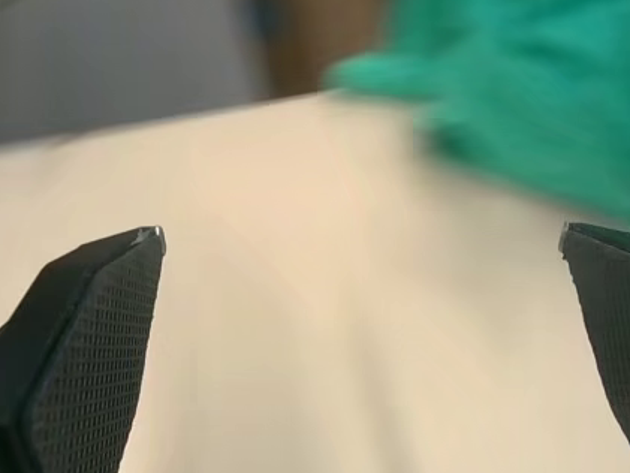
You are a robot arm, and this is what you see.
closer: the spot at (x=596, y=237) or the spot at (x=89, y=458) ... spot at (x=89, y=458)
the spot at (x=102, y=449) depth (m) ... 0.077
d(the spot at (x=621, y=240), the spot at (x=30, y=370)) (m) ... 0.082
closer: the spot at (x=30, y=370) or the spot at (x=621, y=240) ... spot at (x=30, y=370)
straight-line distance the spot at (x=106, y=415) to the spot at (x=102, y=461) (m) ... 0.006
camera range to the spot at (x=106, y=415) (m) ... 0.078
